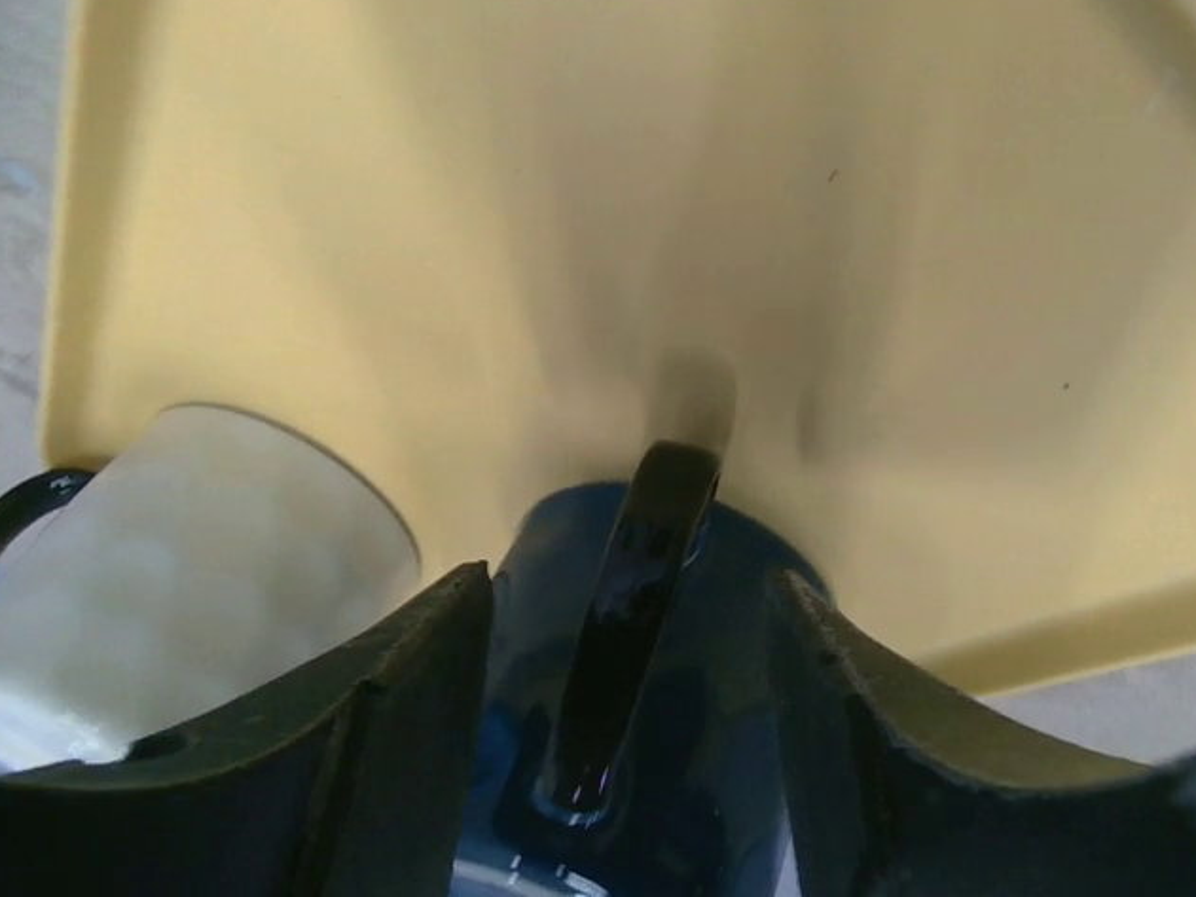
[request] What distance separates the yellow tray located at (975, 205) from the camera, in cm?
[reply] 11.8
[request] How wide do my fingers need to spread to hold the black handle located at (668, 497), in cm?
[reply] 1.3
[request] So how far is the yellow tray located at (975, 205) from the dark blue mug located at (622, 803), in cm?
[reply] 11.0
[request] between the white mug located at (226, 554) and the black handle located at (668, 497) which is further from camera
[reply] white mug
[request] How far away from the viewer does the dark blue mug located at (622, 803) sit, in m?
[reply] 0.137
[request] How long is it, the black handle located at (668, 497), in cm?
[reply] 6.8
